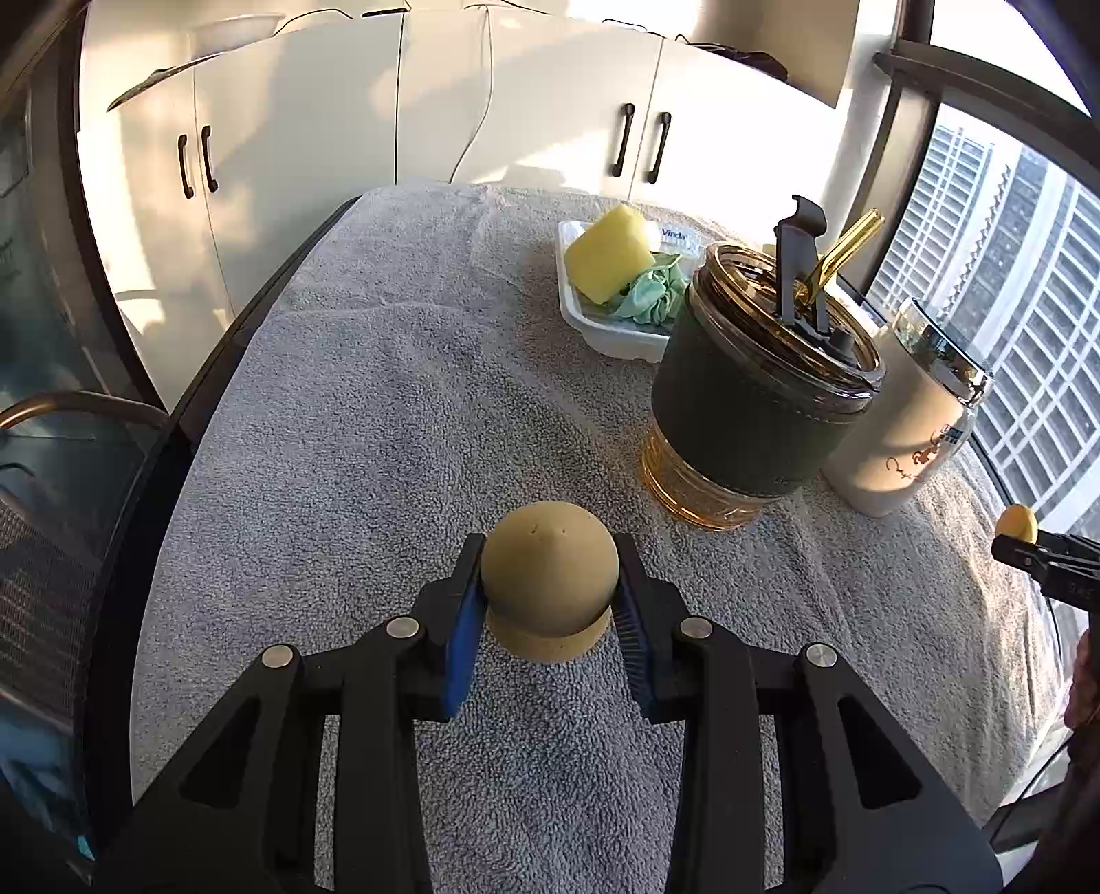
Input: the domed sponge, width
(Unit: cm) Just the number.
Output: 3.3
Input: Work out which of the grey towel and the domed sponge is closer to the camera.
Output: domed sponge
